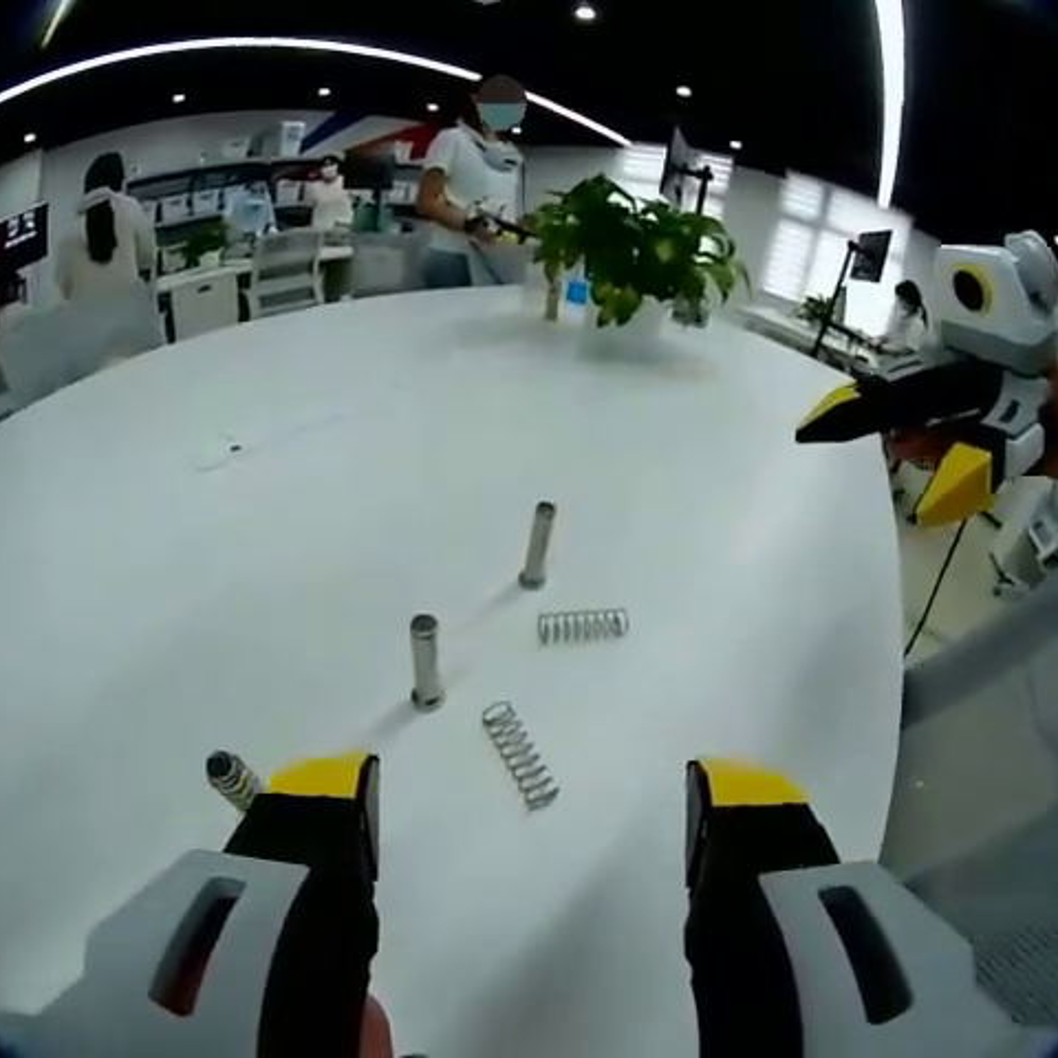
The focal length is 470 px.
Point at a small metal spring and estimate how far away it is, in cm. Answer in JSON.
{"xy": [576, 627], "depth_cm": 26.7}
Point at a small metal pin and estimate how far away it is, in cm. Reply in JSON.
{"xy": [532, 578], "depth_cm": 29.0}
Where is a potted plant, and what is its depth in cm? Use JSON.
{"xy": [649, 254], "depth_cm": 61.8}
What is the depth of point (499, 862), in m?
0.16
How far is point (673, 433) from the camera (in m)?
0.53
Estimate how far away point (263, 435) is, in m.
0.40
